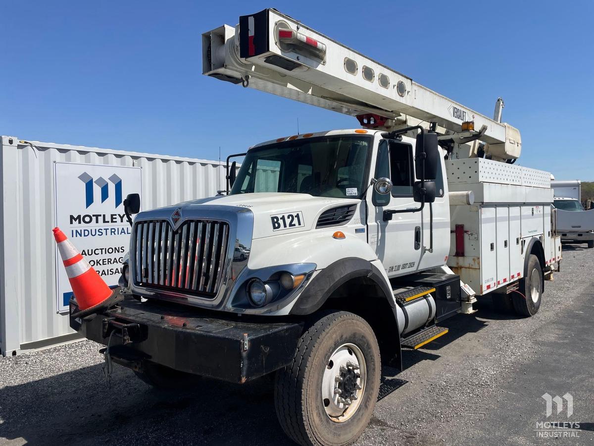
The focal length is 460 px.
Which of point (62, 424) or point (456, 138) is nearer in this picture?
point (62, 424)

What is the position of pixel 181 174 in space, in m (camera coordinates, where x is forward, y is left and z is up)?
(7.95, 2.01, 0.84)

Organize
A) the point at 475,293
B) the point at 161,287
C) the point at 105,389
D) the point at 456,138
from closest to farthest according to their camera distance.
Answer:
the point at 161,287, the point at 105,389, the point at 475,293, the point at 456,138

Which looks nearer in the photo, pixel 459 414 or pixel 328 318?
pixel 328 318

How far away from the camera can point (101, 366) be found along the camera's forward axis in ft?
17.8

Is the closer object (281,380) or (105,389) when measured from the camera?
(281,380)

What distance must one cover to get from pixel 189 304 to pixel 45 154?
4.14 m

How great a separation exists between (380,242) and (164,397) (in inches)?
102

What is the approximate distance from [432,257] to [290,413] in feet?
8.95

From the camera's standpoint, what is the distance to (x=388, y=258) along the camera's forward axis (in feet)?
14.3

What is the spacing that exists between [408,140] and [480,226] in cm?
172

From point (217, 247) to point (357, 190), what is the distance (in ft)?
4.79

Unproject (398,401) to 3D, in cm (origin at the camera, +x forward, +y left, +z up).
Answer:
(426, -95, -166)

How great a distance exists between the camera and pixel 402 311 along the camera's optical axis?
427 centimetres

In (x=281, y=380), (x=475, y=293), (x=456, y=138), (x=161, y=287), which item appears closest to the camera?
(x=281, y=380)

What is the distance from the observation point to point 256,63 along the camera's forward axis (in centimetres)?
412

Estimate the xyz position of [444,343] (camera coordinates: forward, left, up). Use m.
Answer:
(6.07, -1.96, -1.61)

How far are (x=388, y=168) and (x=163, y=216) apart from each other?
2.14m

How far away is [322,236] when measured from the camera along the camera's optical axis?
3.57 meters

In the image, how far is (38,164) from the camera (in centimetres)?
611

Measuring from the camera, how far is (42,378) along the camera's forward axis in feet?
16.6

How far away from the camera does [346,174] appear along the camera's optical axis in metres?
4.19

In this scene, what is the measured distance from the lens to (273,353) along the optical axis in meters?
2.87
